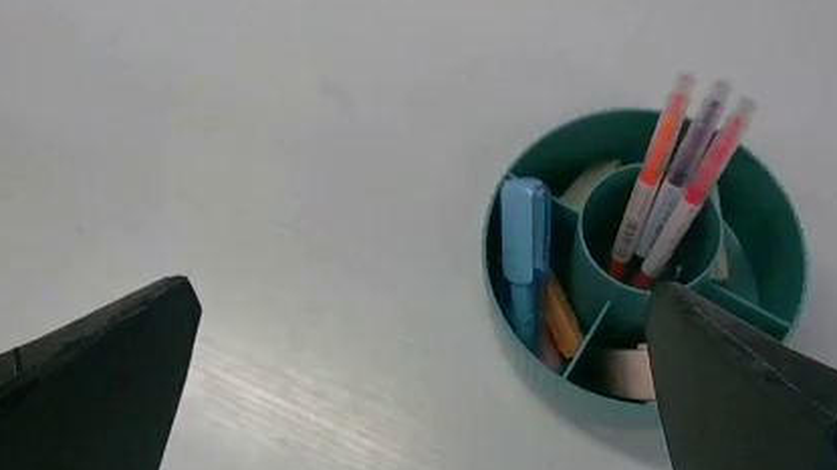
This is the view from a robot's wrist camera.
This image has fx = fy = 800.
Input: Which way is the teal cup at <775, 224> from the fingertips, left or right, and how far?
Output: 16.5 cm to the right, roughly.
Input: How far should the end effector advance along its axis to be level with the teal cup at <775, 224>?
Output: 15.9 cm from the fingertips.
